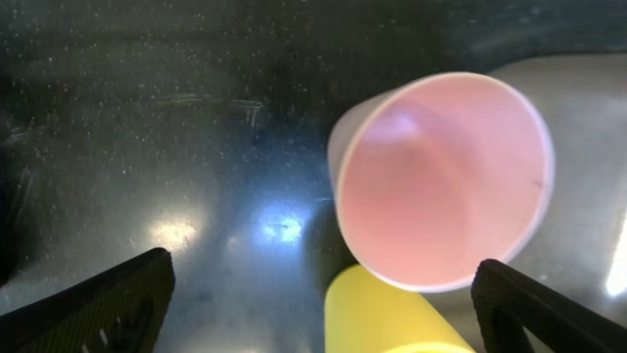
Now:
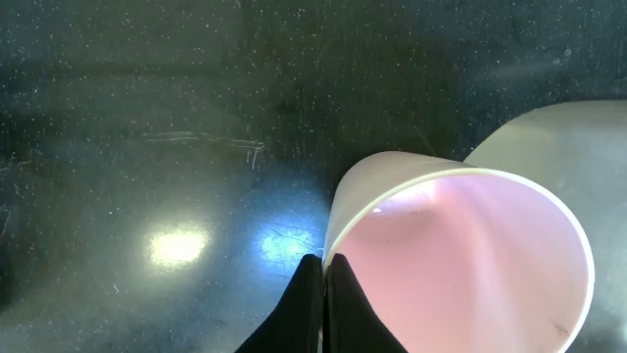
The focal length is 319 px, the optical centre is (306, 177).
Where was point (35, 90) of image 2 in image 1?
[50, 58]
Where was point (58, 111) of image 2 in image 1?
[71, 77]
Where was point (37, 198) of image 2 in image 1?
[56, 160]
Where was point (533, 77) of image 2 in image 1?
[505, 36]
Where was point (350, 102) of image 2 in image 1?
[339, 62]
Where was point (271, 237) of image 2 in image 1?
[272, 190]
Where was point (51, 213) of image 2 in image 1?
[70, 173]
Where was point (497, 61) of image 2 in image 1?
[471, 21]
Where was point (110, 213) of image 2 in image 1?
[123, 172]
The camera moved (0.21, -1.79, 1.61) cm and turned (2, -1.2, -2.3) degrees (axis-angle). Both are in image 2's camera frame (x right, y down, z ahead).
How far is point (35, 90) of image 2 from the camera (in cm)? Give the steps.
In image 1: (50, 58)
Lens distortion: small
Without the rotation = (50, 58) rotated by (-2, 1.2, 2.3) degrees = (69, 63)
Disparity in x = 69 − 35 = 34 px
Pixels from centre = 69 − 306 = -237 px
Depth = (focal length × move right − pixels from centre × move ahead) ÷ disparity = (319 × 0.21 − (-237) × 1.61) ÷ 34 = (66.99 − (-381.57)) ÷ 34 = 448.56 ÷ 34 = 13.2 cm
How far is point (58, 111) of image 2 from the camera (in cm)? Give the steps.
In image 1: (71, 77)
Lens distortion: small
Without the rotation = (71, 77) rotated by (-2, 1.2, 2.3) degrees = (87, 82)
Disparity in x = 87 − 58 = 29 px
Pixels from centre = 87 − 306 = -219 px
Depth = (focal length × move right − pixels from centre × move ahead) ÷ disparity = (319 × 0.21 − (-219) × 1.61) ÷ 29 = (66.99 − (-352.59)) ÷ 29 = 419.58 ÷ 29 = 14.5 cm
